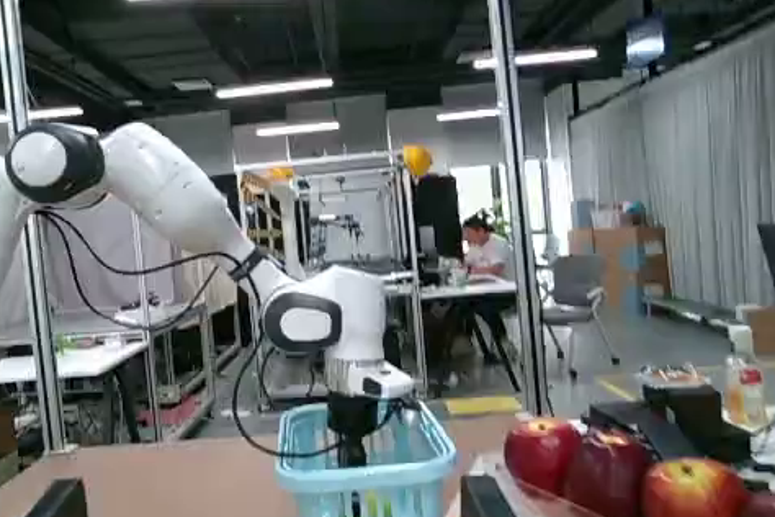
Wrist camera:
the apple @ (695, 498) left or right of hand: right
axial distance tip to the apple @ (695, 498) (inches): 11.5
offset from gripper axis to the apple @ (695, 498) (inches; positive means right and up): 11.3, -6.2
